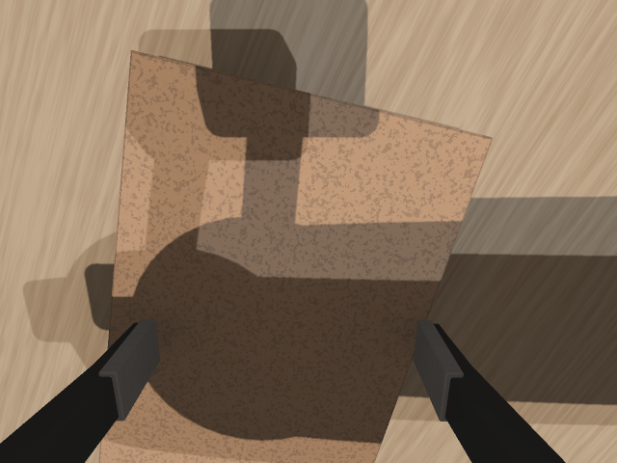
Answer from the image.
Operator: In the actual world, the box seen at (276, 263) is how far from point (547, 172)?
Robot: About 108mm.
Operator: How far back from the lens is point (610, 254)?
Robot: About 152mm.
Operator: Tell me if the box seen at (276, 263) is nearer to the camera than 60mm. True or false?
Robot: False.
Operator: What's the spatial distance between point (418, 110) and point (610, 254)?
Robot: About 99mm.
